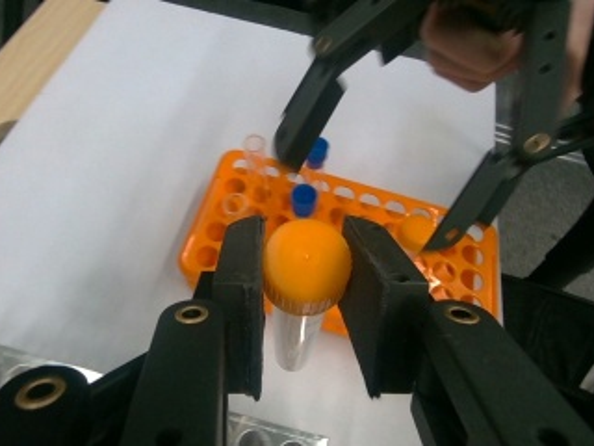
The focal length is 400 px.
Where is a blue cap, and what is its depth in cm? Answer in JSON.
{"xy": [305, 194], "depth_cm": 24.2}
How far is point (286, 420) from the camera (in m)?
0.300
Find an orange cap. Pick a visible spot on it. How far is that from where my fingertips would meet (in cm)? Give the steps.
Where the fingertips would meet: at (299, 250), depth ≈ 11.4 cm
Orange cap: at (307, 264), depth ≈ 8.9 cm
Forward = object depth − fingertip depth = 8.9 − 11.4 = -2.5 cm
Right of the fingertips ≈ 0.0 cm
Down from the fingertips ≈ 0.2 cm
Straight-line distance = √(forward² + right² + down²) = √((-2.5)² + 0.0² + 0.2²) = 2.5 cm
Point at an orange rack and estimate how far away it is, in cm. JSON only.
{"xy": [244, 194], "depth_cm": 33.5}
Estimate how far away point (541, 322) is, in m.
0.418
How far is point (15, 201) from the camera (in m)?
0.369
